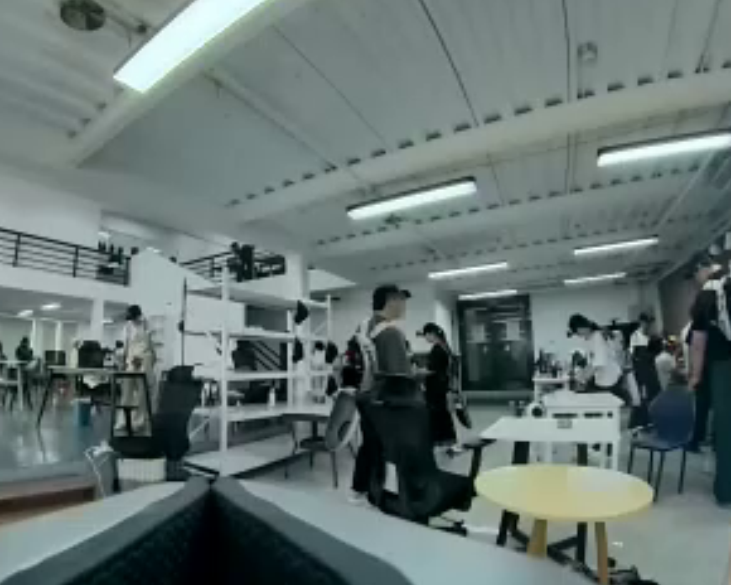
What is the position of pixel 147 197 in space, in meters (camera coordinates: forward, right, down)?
(2.849, -1.844, -0.849)

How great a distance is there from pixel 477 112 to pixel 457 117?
0.479ft

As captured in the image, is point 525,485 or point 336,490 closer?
point 525,485

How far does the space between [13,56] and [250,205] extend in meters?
2.516

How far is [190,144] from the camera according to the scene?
2.553m

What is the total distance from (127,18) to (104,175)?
148.9 cm

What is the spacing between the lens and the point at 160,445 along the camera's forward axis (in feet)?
7.943

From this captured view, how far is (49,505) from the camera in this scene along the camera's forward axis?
5.180ft

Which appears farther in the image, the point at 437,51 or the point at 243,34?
the point at 437,51

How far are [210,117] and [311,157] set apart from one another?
960 millimetres

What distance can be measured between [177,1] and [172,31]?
408mm

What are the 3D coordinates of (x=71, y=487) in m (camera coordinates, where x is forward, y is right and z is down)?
(1.763, -1.757, 1.321)

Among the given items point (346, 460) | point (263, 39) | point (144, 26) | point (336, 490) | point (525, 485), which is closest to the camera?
point (525, 485)

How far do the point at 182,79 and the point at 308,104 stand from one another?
3.058 feet

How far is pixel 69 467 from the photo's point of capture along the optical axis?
1.970 metres

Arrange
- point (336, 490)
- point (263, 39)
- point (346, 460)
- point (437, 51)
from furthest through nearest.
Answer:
1. point (346, 460)
2. point (336, 490)
3. point (437, 51)
4. point (263, 39)

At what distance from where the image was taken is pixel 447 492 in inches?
71.16

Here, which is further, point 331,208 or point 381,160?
point 331,208

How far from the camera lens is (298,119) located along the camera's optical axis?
2520mm

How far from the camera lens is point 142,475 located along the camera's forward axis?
196.8 centimetres

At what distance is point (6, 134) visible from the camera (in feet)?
5.383

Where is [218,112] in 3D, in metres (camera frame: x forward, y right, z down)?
(2.253, -0.916, -1.229)

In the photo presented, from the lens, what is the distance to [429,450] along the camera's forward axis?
179.5 centimetres
